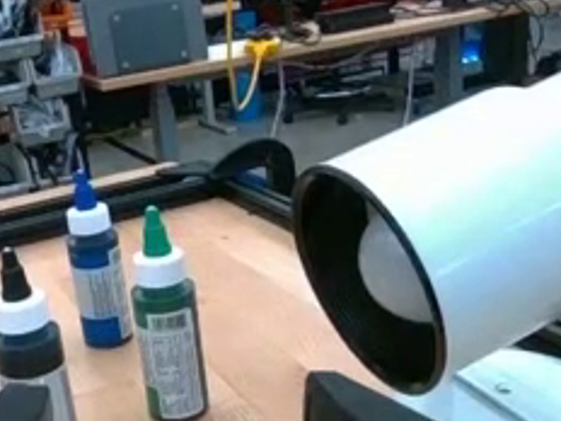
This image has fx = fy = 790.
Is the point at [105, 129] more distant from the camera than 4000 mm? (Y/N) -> N
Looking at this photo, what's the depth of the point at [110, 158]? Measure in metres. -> about 3.231 m
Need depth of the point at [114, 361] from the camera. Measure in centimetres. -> about 49.6 cm
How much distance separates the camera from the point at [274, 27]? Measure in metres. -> about 2.983 m
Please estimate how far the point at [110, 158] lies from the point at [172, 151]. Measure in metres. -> about 0.572 m
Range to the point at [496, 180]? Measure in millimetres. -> about 326 mm
